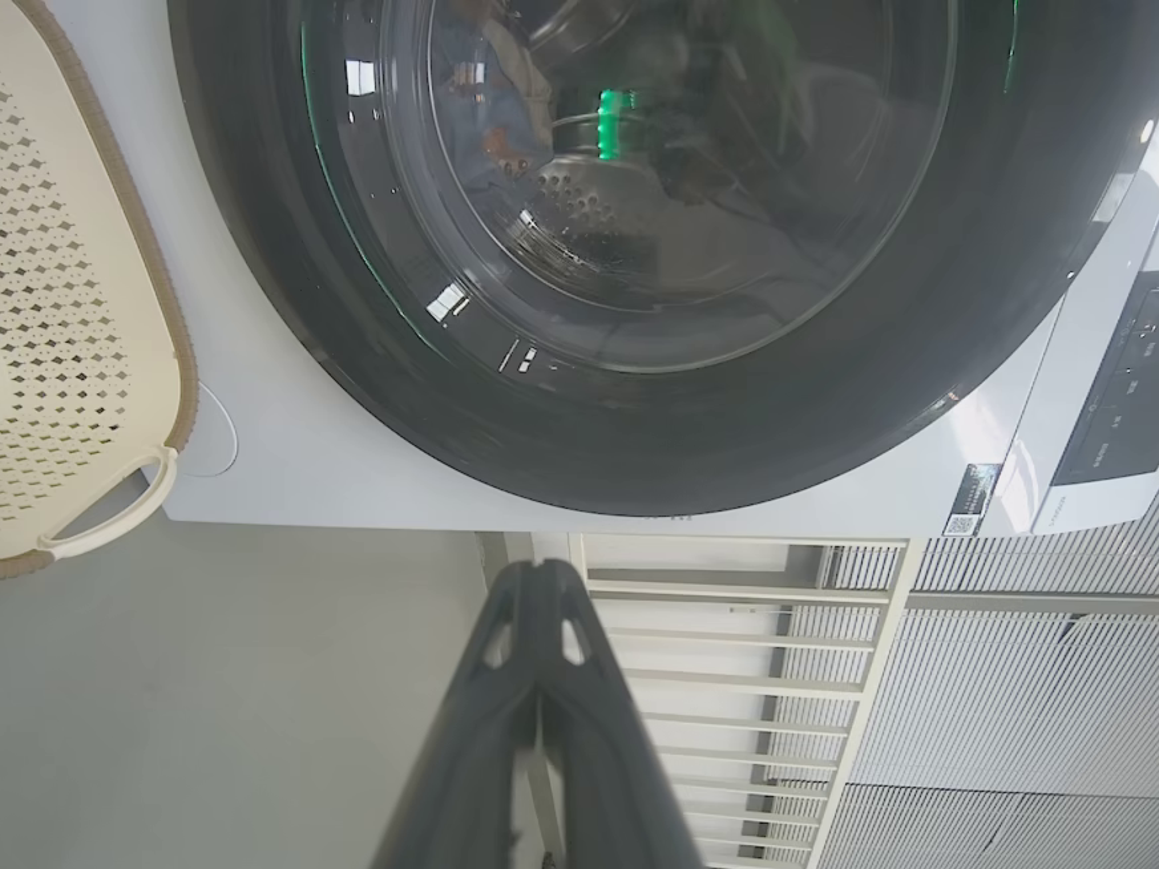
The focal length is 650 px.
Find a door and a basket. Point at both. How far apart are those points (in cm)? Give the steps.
Door: pixel (343, 306), depth ~ 37.4 cm
Basket: pixel (130, 266), depth ~ 40.9 cm
Offset in the image plane ~ 15.4 cm
Depth offset = 40.9 - 37.4 = 3.5 cm
Total distance = sqrt(offset in the image plane**2 + depth offset**2) = sqrt(15.4**2 + 3.5**2) = 15.8 cm
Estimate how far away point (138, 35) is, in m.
0.34
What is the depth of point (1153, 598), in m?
1.39
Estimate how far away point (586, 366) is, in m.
0.41
